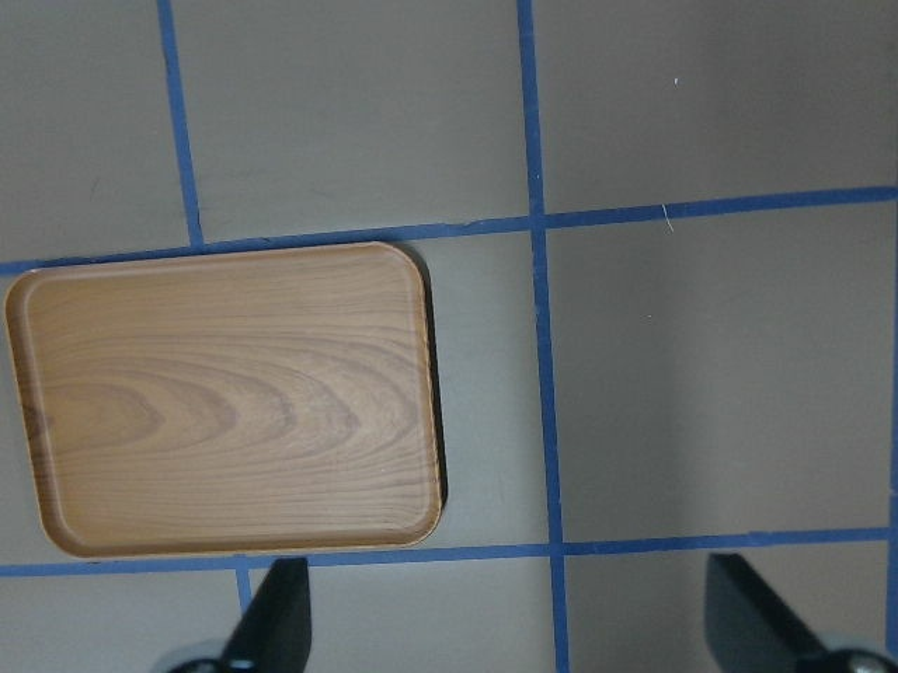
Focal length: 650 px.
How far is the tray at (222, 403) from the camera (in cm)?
49.8
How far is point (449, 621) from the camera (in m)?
0.499
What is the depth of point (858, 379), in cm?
44.9
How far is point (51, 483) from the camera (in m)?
0.501
